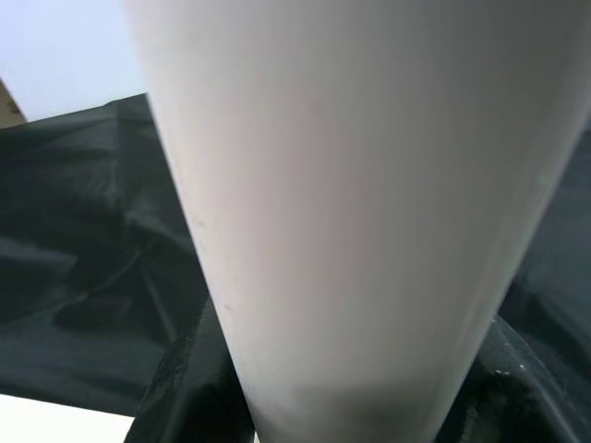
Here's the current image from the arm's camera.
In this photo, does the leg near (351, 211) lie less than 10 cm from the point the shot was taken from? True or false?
True
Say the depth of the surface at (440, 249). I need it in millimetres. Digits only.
51
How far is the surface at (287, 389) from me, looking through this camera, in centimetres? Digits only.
5.7
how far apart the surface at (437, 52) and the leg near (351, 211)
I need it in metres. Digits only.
0.021
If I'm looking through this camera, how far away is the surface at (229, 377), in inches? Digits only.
2.4
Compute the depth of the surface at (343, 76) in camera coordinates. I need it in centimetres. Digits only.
4.4
